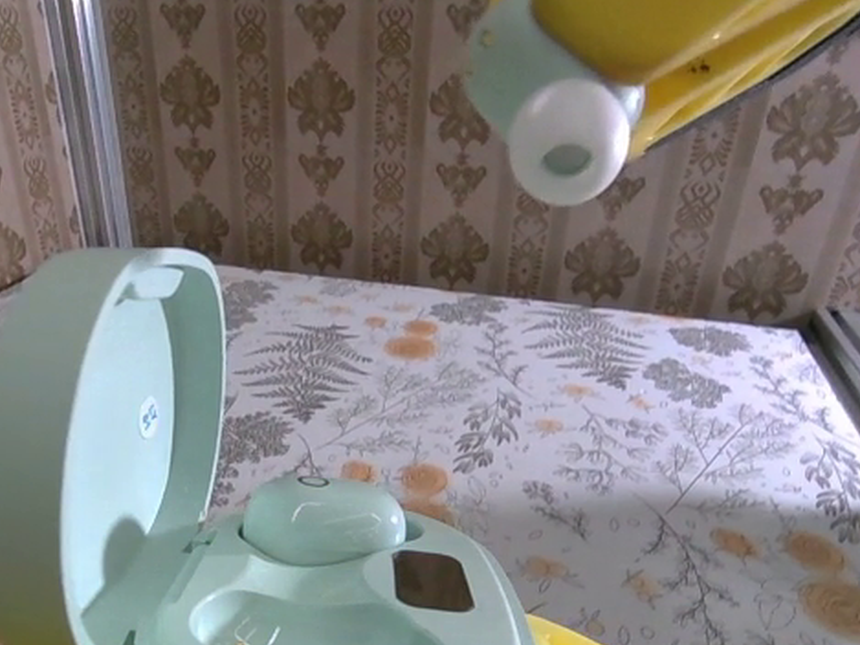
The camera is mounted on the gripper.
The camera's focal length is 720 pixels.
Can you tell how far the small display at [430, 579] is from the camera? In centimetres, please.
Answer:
I'd say 8.0cm.
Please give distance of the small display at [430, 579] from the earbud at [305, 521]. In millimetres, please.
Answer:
Approximately 17mm.
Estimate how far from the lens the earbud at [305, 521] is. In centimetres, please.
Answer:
It's roughly 8.7cm from the lens.
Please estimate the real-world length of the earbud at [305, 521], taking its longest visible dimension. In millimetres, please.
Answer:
21mm.
